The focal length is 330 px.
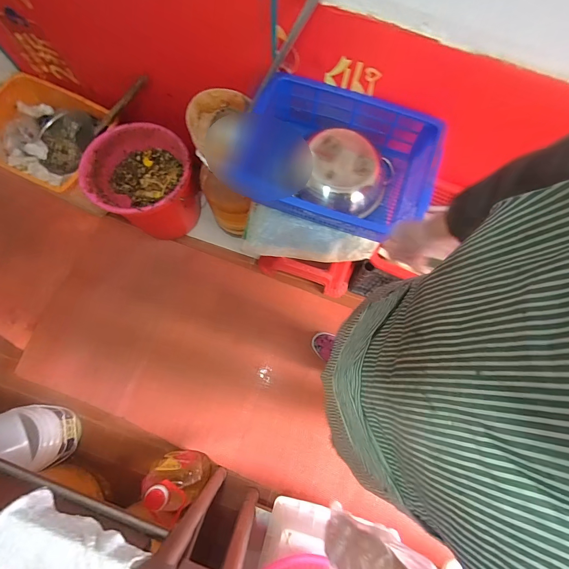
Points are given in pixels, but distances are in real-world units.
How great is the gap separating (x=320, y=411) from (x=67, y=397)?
1011 millimetres

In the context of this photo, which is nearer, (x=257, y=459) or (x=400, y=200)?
(x=400, y=200)

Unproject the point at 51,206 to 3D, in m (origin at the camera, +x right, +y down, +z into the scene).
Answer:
(-1.115, -0.374, 1.557)

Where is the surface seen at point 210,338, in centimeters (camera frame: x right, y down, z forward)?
(-30.8, 22.3, 135.8)

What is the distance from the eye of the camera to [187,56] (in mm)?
1013

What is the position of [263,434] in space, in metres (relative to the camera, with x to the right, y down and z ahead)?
(-0.083, 0.581, 1.264)

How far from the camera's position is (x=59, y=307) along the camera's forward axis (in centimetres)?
145.4

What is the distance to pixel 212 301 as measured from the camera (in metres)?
1.391

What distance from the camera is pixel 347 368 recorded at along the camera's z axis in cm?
47.5

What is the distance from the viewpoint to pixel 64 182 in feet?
4.282

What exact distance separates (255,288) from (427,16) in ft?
3.338

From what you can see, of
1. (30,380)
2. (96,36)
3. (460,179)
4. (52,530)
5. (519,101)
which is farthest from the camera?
(30,380)

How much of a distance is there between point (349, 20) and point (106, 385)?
145.2 centimetres

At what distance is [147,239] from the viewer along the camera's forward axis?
1489mm

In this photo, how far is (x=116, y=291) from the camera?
4.750 feet

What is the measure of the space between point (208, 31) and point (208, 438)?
134.3cm

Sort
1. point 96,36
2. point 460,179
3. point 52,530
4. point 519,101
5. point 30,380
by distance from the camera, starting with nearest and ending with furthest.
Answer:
point 52,530
point 519,101
point 460,179
point 96,36
point 30,380

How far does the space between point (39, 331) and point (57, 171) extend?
69.6cm

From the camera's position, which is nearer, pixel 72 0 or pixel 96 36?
pixel 72 0

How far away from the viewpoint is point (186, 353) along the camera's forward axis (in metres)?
1.353

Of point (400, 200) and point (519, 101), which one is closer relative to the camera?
point (519, 101)

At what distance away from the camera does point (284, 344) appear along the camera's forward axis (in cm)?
136.3

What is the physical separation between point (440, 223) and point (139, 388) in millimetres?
1262
